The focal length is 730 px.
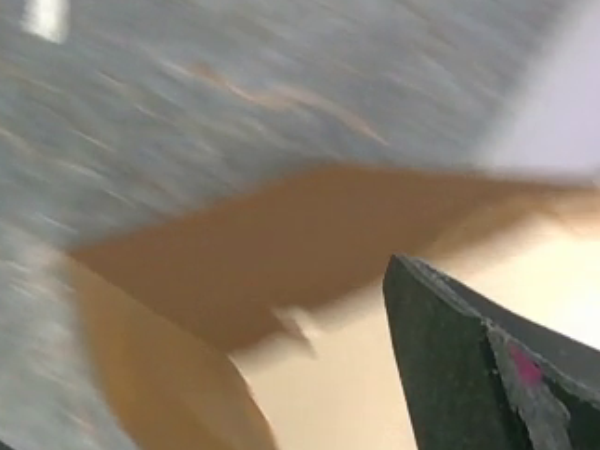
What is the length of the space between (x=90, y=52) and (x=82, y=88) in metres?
0.024

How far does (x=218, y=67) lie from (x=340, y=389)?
31.1 centimetres

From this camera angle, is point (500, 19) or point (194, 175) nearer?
point (194, 175)

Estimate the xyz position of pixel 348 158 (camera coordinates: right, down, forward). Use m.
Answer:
(0.036, -0.051, 0.567)

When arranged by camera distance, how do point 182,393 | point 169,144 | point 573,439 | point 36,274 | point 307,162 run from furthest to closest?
point 307,162
point 169,144
point 36,274
point 182,393
point 573,439

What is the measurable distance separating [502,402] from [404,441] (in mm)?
171

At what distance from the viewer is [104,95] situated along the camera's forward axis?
46.4cm

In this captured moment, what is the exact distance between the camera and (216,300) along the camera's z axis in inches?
11.37

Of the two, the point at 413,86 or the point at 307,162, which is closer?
the point at 307,162

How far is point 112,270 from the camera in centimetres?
37.8

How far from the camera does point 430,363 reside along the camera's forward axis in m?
0.129

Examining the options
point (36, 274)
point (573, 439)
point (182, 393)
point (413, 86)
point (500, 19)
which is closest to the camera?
point (573, 439)

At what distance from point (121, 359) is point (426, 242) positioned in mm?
179

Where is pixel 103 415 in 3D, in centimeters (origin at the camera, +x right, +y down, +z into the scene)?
(-13.3, 12.9, 48.7)

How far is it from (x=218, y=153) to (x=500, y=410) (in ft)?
1.391

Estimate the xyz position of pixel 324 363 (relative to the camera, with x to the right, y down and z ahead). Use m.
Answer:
(0.007, 0.045, 0.245)

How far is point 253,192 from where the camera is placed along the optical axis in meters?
0.509

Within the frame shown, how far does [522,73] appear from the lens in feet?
2.139

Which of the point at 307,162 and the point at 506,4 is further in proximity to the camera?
the point at 506,4

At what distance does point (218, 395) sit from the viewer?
25.7cm

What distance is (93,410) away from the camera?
48.3 centimetres

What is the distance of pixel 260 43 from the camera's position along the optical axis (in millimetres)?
519

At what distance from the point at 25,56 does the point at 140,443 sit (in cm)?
24.3
